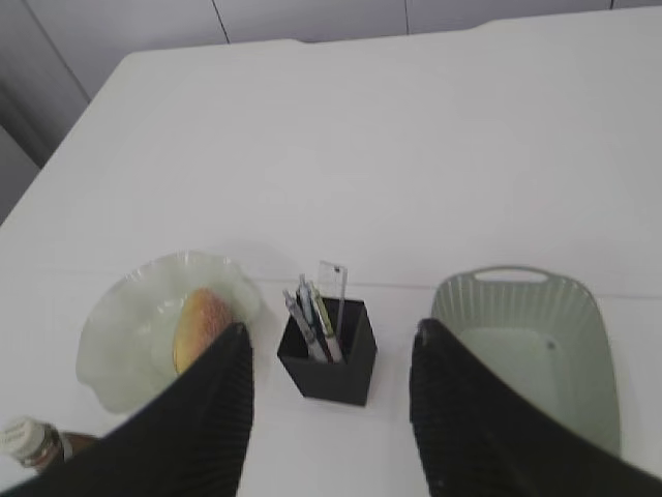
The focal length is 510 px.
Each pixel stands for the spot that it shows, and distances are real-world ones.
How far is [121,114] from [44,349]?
20.20 inches

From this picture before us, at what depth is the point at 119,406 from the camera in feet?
1.819

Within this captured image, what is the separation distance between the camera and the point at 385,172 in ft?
2.498

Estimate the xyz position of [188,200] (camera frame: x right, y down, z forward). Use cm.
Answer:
(-23.1, -4.6, 81.3)

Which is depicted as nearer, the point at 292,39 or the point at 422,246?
the point at 422,246

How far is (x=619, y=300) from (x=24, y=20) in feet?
4.504

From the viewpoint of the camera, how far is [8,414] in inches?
24.82

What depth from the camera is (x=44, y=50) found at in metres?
1.291

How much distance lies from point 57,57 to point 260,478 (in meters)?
1.214

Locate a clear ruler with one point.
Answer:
(333, 295)

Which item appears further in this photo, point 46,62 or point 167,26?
point 46,62

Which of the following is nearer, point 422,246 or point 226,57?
point 422,246

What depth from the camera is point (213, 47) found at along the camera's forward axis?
3.659 feet

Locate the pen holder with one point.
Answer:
[329,362]

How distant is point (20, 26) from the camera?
124.4 centimetres

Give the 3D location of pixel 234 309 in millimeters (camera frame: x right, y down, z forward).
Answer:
(-123, 100, 635)

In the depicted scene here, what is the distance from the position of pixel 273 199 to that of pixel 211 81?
386 mm

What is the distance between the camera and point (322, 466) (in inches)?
20.33

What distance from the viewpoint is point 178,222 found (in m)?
0.785
